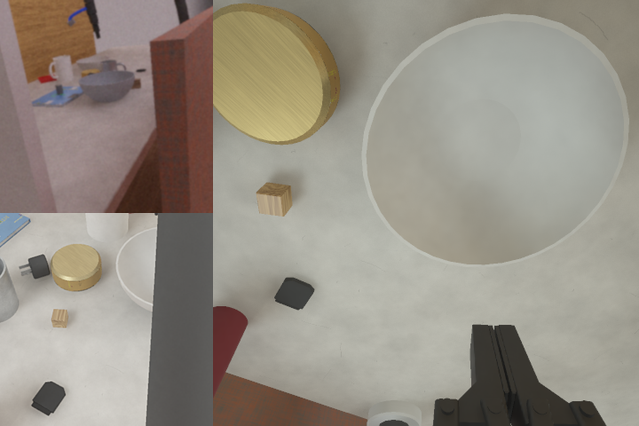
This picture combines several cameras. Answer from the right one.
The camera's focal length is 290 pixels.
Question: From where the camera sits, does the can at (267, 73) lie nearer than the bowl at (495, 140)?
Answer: yes

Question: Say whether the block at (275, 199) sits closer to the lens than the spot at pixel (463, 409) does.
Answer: no

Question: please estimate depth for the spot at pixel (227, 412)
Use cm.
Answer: approximately 49.7 centimeters

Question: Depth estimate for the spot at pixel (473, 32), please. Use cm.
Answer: approximately 16.6 centimeters

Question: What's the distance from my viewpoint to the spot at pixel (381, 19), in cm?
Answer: approximately 20.0 centimeters

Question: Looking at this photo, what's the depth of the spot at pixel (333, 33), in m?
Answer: approximately 0.205 meters

